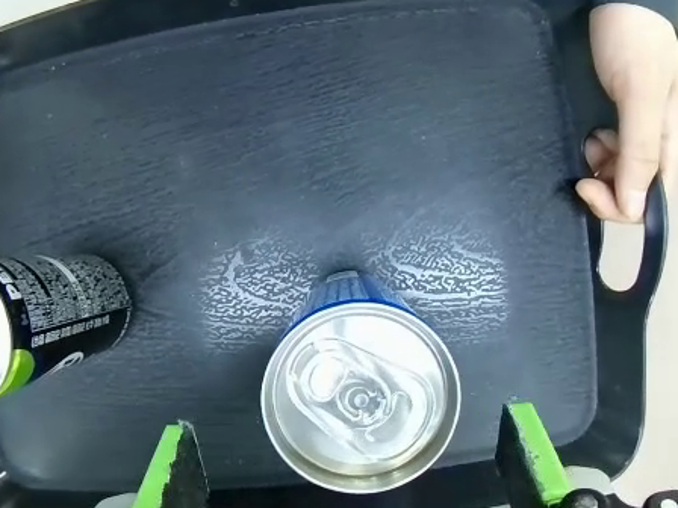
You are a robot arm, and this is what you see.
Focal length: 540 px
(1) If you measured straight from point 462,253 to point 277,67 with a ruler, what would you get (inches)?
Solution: about 6.2 in
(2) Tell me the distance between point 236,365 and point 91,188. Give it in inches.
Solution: about 5.7 in
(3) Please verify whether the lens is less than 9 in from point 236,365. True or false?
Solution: false
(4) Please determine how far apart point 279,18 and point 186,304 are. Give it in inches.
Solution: about 7.3 in
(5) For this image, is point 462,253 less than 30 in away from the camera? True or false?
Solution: true
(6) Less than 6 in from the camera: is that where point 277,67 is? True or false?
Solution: false
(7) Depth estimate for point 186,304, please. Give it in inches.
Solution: about 12.7 in
